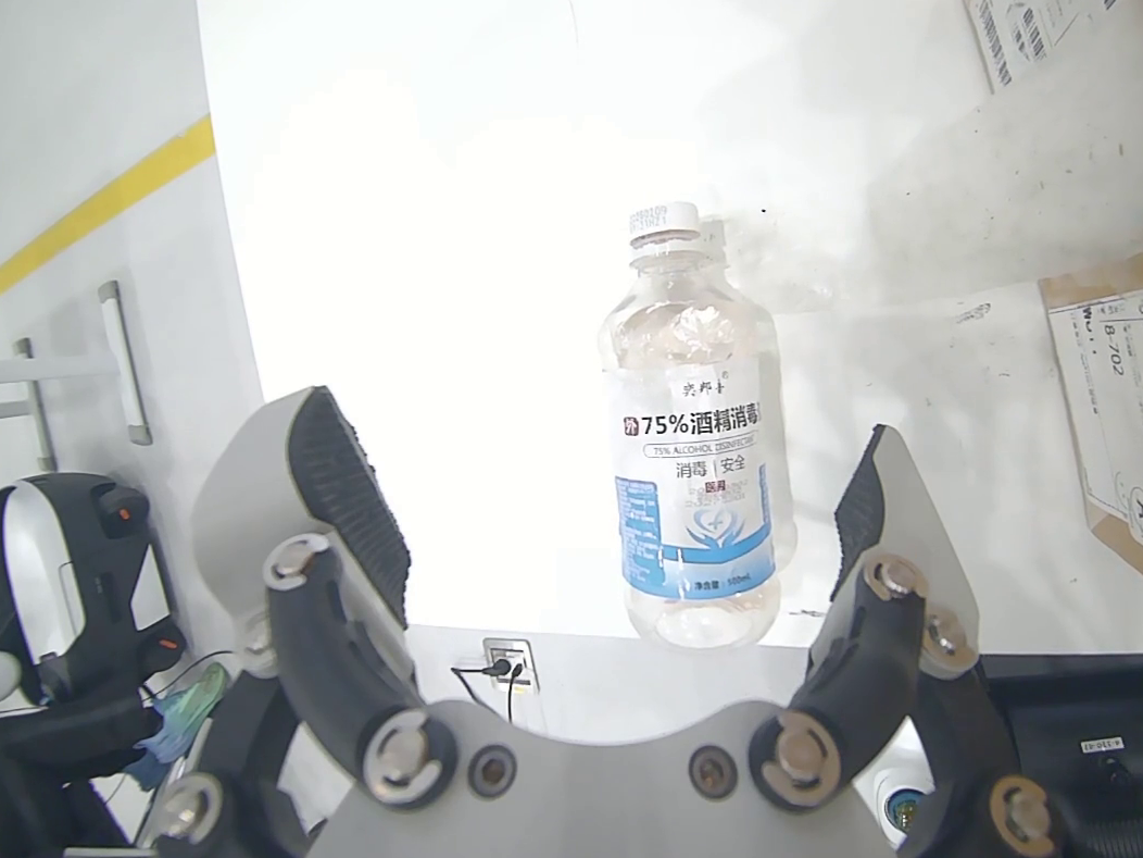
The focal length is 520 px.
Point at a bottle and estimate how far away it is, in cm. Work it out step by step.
Position in the image: (688, 353)
Endpoints: (674, 202), (718, 647)
Apparent span = √((718 - 674)² + (647 - 202)²) = 447 px
Actual span ≈ 17.3 cm
Depth = focal length · actual span / apparent span = 520 · 17.3 / 447 = 20.1 cm
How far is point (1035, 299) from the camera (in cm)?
19.5
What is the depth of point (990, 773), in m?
0.068
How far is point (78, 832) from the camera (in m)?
1.025
